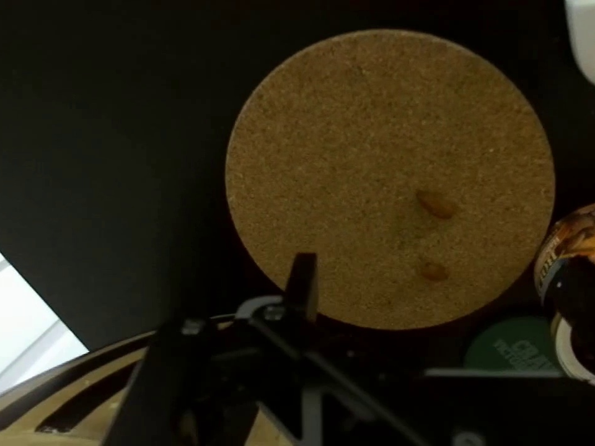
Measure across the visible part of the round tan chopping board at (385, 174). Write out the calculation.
Actual size ≈ 17.5 cm
Edge pixels: (254, 91), (526, 265)
Size in pixels = √((526 - 254)² + (265 - 91)²) = 323 px
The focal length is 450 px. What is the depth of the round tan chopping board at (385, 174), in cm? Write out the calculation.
Distance = focal length · actual size / size in pixels = 450 · 17.5 / 323 = 24.4 cm
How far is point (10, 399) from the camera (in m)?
0.189
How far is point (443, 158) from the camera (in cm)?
23.2
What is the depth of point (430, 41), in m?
0.207
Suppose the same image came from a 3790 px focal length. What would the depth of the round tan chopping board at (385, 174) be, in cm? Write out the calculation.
Distance = focal length · actual size / size in pixels = 3790 · 17.5 / 323 = 205.3 cm
